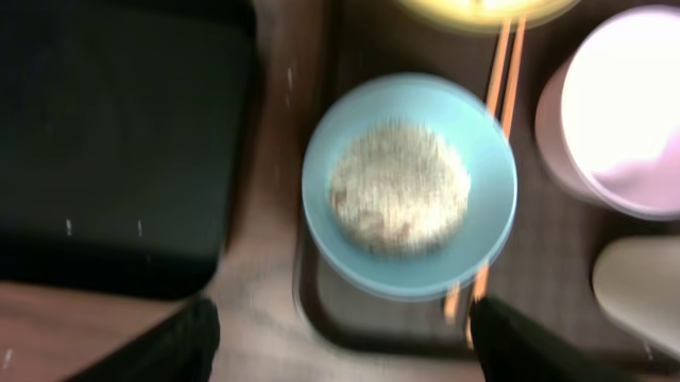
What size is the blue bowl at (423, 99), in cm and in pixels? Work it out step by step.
True size ≈ 12.7 cm
Edge pixels: (357, 88), (460, 285)
Size in the image = √((460 − 357)² + (285 − 88)²) = 222 px
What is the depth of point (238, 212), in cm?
23.4
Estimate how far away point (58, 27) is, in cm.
22.8
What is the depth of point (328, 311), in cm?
23.3
